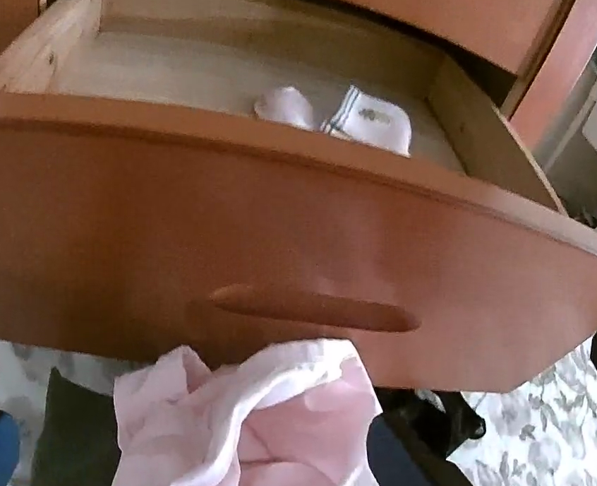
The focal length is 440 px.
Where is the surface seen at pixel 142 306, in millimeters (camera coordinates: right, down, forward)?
(-65, 27, 172)

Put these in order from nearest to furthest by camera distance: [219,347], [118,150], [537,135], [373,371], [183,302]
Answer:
1. [118,150]
2. [183,302]
3. [219,347]
4. [373,371]
5. [537,135]

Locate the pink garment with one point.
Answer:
[255, 479]

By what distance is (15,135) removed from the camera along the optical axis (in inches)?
4.06

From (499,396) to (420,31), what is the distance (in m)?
0.396

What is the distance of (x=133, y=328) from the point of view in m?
0.184

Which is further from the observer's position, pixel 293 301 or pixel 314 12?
pixel 314 12

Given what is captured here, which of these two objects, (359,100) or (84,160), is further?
(359,100)

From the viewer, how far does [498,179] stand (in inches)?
12.77

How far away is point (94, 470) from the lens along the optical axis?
203 millimetres

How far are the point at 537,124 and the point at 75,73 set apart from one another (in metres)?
0.389

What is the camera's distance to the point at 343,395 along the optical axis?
170 millimetres

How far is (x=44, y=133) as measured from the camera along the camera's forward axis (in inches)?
4.13

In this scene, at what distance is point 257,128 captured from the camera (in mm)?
125

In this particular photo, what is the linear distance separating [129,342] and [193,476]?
0.275ft

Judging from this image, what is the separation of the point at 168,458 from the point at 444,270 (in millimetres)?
132

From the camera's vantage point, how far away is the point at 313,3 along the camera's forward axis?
0.365 metres

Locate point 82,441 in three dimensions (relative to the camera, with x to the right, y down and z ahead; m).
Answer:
(-0.124, 0.117, 0.212)
